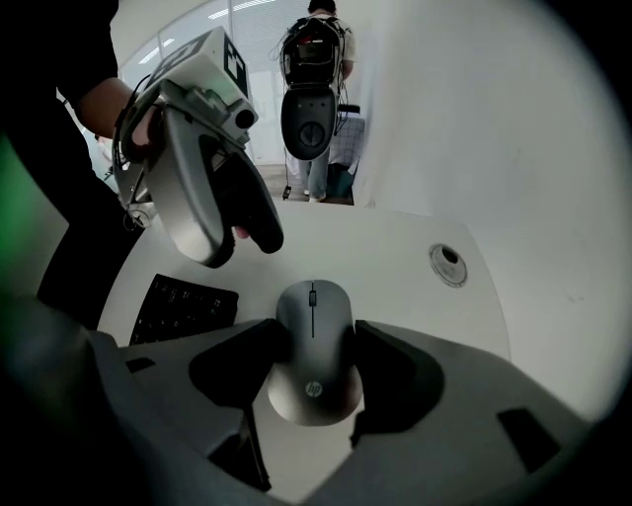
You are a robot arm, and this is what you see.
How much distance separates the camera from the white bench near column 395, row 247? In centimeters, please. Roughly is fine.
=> 18 cm.
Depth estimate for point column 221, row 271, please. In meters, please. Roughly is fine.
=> 0.15 m.
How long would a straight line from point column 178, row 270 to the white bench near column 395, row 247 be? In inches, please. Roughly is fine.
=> 11 in.
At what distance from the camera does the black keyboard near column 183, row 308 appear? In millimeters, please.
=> 106 mm.
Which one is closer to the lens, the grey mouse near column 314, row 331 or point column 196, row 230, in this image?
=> Point column 196, row 230.
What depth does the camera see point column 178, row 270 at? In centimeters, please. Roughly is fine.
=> 15 cm.
